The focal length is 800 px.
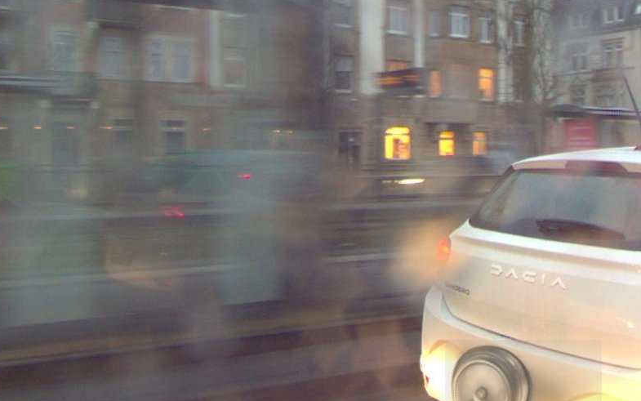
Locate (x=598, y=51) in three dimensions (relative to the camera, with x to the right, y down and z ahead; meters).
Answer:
(23.63, -12.25, 68.92)

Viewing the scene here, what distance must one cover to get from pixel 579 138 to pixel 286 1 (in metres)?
20.0

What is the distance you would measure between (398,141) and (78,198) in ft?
142

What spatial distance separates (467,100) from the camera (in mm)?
48545

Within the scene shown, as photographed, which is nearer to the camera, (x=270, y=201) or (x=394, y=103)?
(x=270, y=201)

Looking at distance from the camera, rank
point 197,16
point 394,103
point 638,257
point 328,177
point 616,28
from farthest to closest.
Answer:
point 616,28, point 394,103, point 328,177, point 197,16, point 638,257

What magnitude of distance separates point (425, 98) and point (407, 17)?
4728mm

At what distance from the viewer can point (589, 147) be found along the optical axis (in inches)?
948

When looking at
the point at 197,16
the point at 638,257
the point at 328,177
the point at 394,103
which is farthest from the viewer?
the point at 394,103

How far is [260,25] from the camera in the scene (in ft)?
20.2

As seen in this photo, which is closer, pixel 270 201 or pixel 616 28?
pixel 270 201

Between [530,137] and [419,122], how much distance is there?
40686 mm

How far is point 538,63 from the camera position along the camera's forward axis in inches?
301

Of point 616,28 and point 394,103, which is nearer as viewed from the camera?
point 394,103

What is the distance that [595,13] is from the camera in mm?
69451

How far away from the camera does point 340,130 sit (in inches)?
228

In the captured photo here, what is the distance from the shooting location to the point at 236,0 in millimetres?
5320

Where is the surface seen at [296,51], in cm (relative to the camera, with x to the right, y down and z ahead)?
(-18, -106, 590)

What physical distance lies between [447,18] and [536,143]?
4181cm

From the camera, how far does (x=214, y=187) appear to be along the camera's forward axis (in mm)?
5388

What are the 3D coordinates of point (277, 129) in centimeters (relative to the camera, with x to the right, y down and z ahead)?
(-33, -52, 602)

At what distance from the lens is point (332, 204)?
5.81 meters

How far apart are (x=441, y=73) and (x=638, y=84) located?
2651 centimetres
